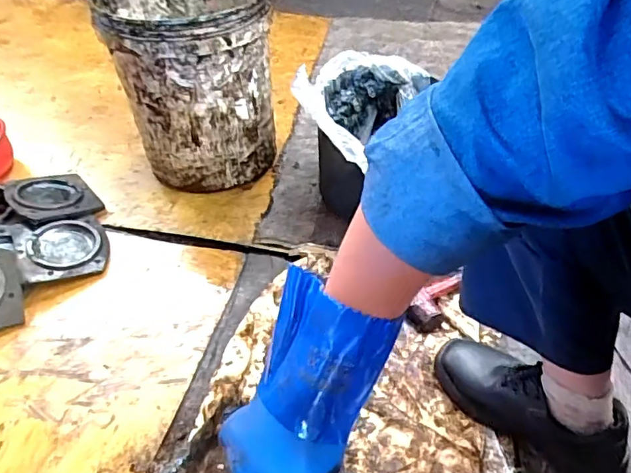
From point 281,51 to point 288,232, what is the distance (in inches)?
25.76

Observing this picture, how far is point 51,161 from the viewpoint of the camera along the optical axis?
3.877ft

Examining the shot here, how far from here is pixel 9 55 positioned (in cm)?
152.4

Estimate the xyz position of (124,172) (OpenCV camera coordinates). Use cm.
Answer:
(-40.2, -13.5, 110.1)

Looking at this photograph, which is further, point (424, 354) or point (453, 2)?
point (453, 2)

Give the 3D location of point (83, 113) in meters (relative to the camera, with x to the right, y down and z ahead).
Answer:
(-0.568, -0.301, 1.287)

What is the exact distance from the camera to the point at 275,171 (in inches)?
41.92

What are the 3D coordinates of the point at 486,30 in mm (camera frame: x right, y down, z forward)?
(95, -114, 280)

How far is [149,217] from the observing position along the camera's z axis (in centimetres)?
99.7

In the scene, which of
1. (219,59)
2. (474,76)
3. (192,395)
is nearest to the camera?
(474,76)

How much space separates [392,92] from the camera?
0.968 meters

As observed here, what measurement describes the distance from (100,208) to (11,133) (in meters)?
0.390

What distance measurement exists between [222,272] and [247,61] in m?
0.371

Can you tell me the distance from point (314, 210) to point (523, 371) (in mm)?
493

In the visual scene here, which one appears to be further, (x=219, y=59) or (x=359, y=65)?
(x=359, y=65)

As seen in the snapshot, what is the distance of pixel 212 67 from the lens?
2.842 ft

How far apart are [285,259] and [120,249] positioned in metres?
0.309

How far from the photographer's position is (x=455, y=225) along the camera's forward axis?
312 millimetres

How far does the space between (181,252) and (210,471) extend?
410mm

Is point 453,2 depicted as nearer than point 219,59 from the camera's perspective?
No

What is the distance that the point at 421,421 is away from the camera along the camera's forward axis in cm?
68.3

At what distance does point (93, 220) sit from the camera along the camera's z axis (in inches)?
39.08

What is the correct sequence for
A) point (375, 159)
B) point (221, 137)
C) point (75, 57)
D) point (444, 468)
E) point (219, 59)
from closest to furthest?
point (375, 159) → point (444, 468) → point (219, 59) → point (221, 137) → point (75, 57)
